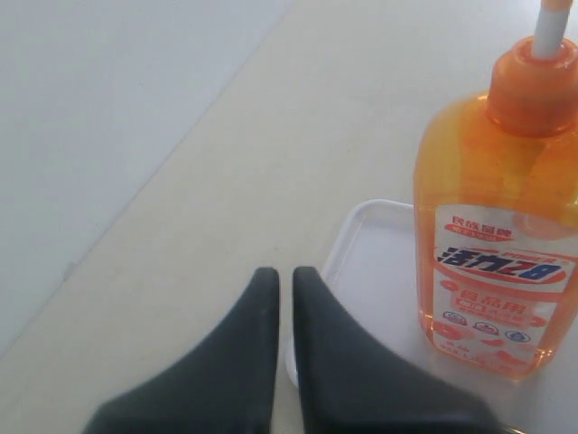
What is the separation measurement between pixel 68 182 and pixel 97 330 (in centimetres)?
15.9

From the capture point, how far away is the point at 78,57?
0.458m

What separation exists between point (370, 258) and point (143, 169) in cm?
31.2

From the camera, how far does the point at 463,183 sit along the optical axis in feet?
0.673

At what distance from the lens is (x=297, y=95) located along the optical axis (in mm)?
601

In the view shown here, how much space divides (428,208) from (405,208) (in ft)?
0.712

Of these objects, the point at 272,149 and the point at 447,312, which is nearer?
the point at 447,312

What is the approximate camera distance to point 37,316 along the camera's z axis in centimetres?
48.1

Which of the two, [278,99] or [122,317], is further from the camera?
[278,99]

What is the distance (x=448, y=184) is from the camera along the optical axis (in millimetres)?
210

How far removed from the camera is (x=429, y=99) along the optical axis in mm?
526

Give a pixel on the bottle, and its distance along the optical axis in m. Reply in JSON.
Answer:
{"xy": [497, 226], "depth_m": 0.206}

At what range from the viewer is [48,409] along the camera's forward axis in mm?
407

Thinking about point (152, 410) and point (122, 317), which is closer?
point (152, 410)

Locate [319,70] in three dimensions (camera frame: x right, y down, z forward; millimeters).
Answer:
(45, -178, 625)

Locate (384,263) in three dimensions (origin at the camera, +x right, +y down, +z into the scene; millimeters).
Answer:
(88, 61, 406)

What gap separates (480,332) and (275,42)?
553mm

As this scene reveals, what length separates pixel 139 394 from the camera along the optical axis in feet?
0.215
